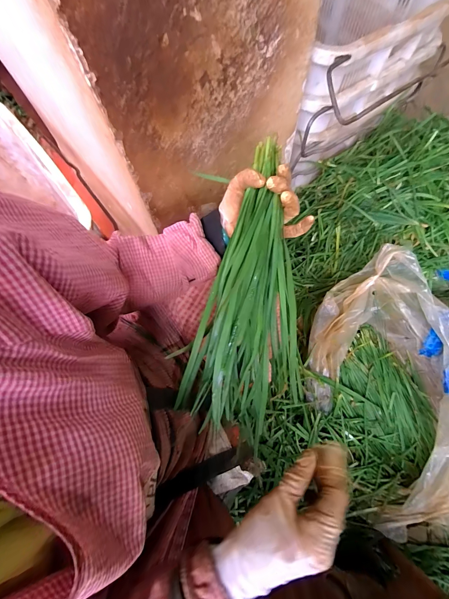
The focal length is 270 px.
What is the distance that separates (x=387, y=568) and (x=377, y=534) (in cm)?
9.5

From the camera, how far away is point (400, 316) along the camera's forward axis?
72.3cm

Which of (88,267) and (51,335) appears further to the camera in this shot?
(88,267)

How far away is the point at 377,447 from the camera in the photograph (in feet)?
2.029

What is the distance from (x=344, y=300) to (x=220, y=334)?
501mm

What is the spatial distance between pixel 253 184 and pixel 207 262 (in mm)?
113

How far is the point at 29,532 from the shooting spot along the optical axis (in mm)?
182

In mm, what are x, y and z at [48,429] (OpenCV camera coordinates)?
(-121, 94, 203)

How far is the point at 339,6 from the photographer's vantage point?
76.6cm

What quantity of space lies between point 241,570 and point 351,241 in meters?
0.767

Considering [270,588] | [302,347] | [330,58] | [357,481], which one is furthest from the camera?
[302,347]

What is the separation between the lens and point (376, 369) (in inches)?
26.27

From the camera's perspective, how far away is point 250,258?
33.0cm

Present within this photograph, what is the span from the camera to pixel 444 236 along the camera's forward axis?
0.634 m

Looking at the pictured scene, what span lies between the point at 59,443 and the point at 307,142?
2.302 feet

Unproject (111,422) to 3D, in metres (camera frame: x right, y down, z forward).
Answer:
(-0.093, 0.108, 0.239)

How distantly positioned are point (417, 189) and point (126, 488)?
819 mm

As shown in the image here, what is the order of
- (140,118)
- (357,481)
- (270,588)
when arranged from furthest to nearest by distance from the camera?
(357,481) → (140,118) → (270,588)

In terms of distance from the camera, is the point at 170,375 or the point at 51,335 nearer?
the point at 51,335

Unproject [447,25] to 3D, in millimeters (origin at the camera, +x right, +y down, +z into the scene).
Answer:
(1008, -1211, 1183)

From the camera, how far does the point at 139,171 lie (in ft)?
1.370

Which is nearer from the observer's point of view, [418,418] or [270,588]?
[270,588]

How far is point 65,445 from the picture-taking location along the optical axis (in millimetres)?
205
